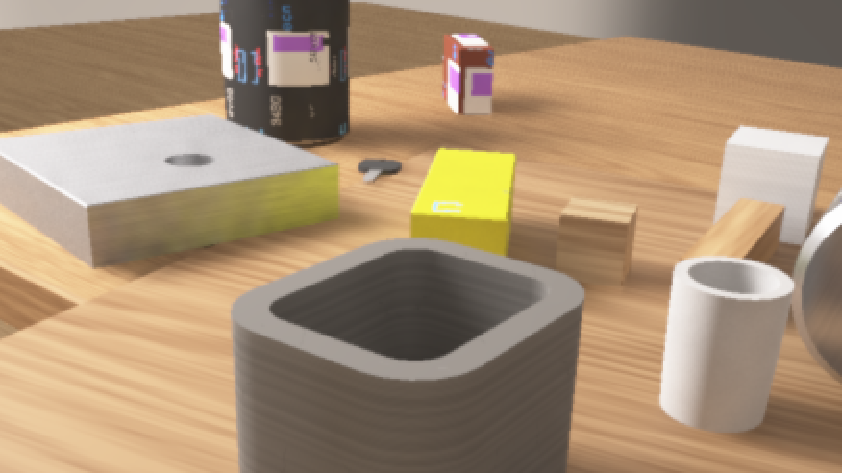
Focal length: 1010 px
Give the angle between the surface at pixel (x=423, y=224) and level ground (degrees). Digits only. 88
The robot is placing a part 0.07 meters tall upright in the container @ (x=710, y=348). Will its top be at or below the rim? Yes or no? No.
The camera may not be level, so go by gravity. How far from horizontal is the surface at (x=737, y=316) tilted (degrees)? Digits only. 89
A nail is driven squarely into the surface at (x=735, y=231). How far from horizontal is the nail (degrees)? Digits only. 90
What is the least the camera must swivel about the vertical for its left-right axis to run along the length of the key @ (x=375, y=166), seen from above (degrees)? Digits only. 79
